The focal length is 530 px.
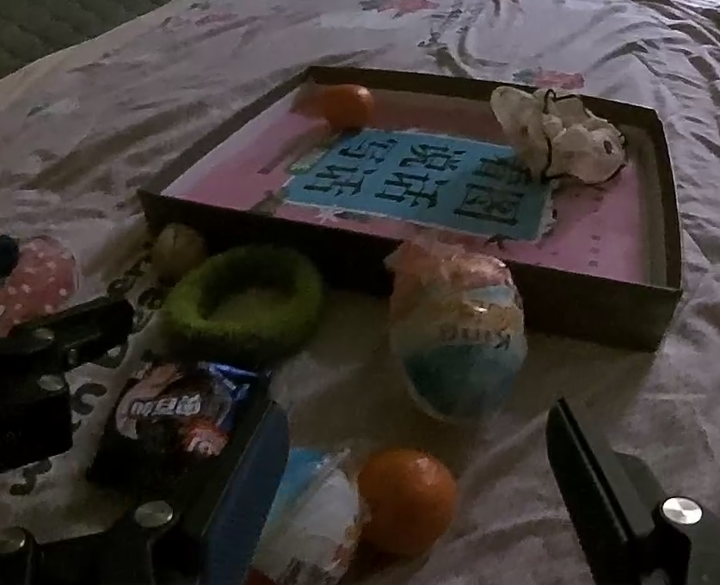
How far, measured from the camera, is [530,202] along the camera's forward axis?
0.302 meters

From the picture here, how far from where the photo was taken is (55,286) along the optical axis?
0.277 metres

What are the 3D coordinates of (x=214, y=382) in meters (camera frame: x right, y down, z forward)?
(-0.057, 0.035, 0.200)

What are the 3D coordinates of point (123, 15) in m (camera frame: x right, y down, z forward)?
(-0.454, -0.499, 0.812)

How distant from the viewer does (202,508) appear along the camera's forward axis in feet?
0.265

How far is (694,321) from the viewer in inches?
8.64

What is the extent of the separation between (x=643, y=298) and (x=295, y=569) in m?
0.171

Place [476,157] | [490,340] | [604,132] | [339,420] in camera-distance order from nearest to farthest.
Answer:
[490,340], [339,420], [604,132], [476,157]

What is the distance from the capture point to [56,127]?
44.8 centimetres

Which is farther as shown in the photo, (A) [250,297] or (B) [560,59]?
(B) [560,59]

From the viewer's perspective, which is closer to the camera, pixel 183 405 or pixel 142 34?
pixel 183 405

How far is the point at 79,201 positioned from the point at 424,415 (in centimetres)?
30.4

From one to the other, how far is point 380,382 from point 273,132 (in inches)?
10.08

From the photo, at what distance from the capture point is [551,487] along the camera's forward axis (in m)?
0.173

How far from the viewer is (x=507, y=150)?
1.153ft

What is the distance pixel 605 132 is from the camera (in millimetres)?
299

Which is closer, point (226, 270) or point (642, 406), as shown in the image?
point (642, 406)

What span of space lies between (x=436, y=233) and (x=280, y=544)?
194 millimetres

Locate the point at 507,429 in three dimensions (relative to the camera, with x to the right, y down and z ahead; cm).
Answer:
(5.6, 5.4, 19.4)

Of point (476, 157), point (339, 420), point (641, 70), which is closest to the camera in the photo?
point (339, 420)

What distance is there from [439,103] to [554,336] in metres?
0.253

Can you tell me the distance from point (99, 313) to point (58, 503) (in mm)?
92

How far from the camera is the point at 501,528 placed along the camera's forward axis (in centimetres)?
16.6
